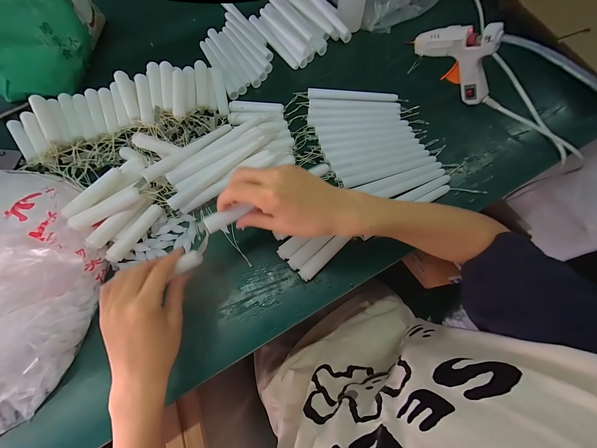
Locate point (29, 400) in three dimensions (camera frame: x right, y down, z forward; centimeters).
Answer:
(-30.9, 20.3, 29.0)

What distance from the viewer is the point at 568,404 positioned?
0.155m

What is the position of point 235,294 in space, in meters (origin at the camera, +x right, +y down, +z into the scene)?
(-0.083, 0.093, 0.332)

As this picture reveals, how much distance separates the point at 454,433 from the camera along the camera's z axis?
0.170m

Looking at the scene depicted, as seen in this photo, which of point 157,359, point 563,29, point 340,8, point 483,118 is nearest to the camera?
point 157,359

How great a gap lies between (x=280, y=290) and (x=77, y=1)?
566 millimetres

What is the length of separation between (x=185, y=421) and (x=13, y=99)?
2.304ft

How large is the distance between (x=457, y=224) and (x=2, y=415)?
0.559m

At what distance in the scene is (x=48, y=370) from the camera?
0.953 feet

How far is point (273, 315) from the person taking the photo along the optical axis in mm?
323

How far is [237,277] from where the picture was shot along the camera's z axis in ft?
1.108

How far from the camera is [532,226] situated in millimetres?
792

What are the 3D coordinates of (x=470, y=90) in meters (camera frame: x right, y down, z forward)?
(0.265, -0.205, 0.387)

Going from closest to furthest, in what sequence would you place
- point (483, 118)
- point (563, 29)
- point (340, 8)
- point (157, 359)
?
point (157, 359) < point (483, 118) < point (340, 8) < point (563, 29)

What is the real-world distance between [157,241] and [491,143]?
20.21 inches

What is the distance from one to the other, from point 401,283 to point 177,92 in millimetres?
1154

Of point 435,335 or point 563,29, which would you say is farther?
point 563,29

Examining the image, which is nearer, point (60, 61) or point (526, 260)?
point (526, 260)

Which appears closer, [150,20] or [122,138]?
[122,138]

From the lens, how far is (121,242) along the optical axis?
1.075 feet

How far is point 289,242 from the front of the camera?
33.3 cm

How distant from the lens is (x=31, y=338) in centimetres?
29.0

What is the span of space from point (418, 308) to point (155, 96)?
4.076 feet
